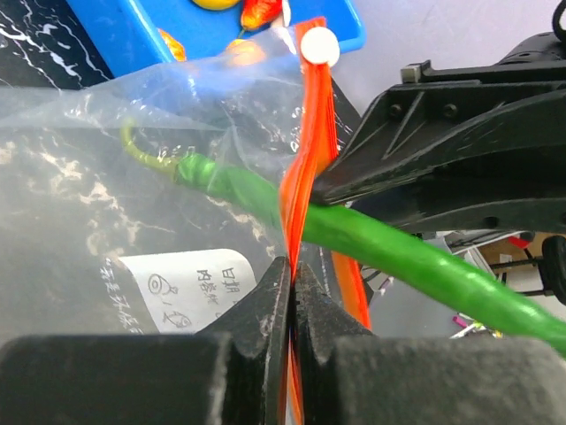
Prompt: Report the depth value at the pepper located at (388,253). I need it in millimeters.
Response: Around 155mm.

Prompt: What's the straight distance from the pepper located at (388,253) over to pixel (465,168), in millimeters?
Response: Around 72mm.

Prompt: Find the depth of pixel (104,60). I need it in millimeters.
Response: Around 424mm.

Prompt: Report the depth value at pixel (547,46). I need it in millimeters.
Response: Around 224mm.

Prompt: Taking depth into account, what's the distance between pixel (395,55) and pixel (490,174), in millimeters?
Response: Around 567mm.

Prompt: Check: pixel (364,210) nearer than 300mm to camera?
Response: Yes.

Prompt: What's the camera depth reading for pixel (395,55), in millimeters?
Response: Around 678mm.

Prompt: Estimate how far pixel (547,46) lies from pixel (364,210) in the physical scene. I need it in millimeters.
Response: Around 157mm.

